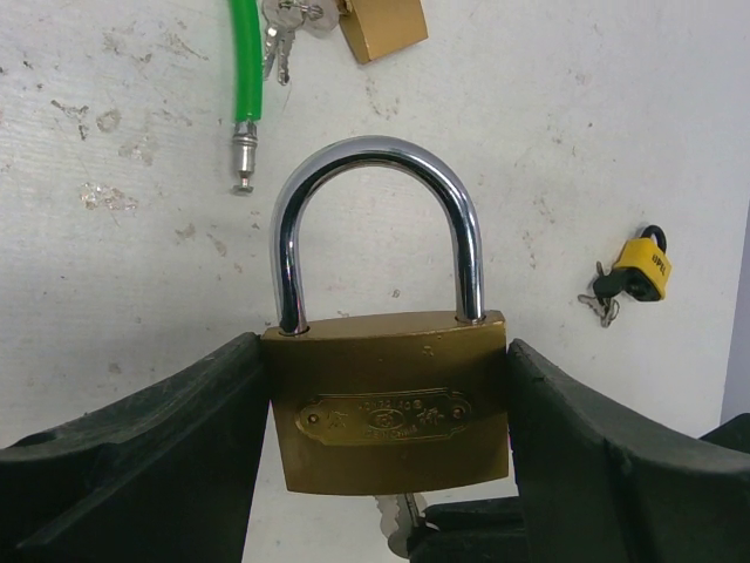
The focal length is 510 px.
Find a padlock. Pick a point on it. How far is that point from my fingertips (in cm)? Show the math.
Where the fingertips would meet: pixel (385, 345), depth ~ 14.9 cm
Padlock: pixel (386, 380), depth ~ 13.1 cm
Forward = object depth - fingertip depth = 13.1 - 14.9 = -1.8 cm
Right of the fingertips ~ 0.1 cm
Down from the fingertips ~ 0.7 cm
Straight-line distance = sqrt(forward**2 + right**2 + down**2) = sqrt((-1.8)**2 + 0.1**2 + 0.7**2) = 1.9 cm
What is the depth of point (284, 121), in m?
0.257
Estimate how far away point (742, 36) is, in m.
0.530
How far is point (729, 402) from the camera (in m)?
0.626
